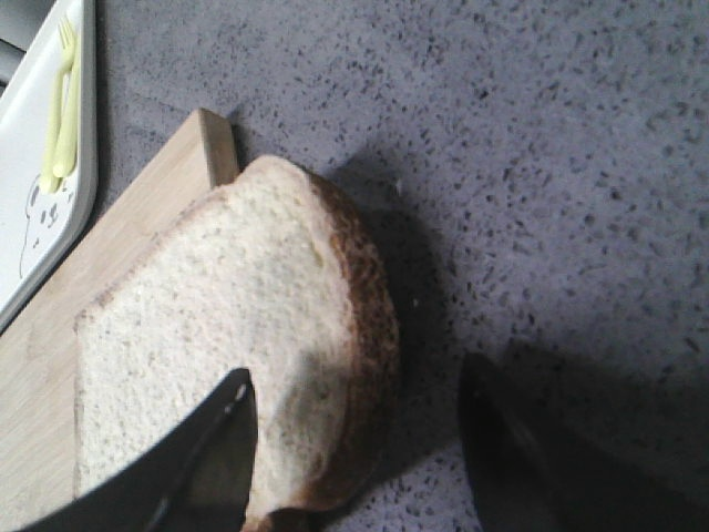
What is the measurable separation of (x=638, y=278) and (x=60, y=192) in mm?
370

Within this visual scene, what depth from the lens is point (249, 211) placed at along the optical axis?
0.161m

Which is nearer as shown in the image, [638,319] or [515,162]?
[638,319]

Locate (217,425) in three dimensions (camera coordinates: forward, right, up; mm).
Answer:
(88, -21, -28)

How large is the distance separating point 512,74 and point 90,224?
0.903 feet

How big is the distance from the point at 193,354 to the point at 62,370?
142mm

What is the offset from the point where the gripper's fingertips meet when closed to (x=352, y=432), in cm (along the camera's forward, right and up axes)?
(0.3, -0.3, -0.7)

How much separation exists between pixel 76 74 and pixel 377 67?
0.306m

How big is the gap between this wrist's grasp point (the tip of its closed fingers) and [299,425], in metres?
0.020

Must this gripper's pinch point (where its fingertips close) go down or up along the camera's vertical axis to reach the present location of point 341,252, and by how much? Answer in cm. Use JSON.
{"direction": "up", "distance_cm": 3.2}

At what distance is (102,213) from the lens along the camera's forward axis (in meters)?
0.328

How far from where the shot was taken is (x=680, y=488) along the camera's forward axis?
101 millimetres

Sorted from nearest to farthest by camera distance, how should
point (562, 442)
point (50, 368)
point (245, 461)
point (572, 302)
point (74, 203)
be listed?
point (562, 442) < point (245, 461) < point (572, 302) < point (50, 368) < point (74, 203)

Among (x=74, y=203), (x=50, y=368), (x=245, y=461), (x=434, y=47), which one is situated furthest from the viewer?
(x=74, y=203)

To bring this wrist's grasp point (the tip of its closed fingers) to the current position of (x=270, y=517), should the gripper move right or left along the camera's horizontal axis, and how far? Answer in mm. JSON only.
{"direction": "left", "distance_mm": 21}

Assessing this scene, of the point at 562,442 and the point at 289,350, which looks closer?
the point at 562,442

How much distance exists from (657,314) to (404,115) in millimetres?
95

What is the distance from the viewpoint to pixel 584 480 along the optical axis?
6.9cm

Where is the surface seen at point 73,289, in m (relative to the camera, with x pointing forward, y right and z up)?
(0.282, -0.142, -0.019)

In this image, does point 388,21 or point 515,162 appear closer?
point 515,162

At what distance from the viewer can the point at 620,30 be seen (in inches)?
5.17

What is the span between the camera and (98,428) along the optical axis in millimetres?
191

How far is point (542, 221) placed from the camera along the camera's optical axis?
133 mm

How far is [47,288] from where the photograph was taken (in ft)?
1.013

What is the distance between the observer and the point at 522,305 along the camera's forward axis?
13.1 centimetres

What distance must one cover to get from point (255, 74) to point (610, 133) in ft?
0.538

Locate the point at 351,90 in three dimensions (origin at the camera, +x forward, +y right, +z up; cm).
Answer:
(19.5, 0.0, 5.8)
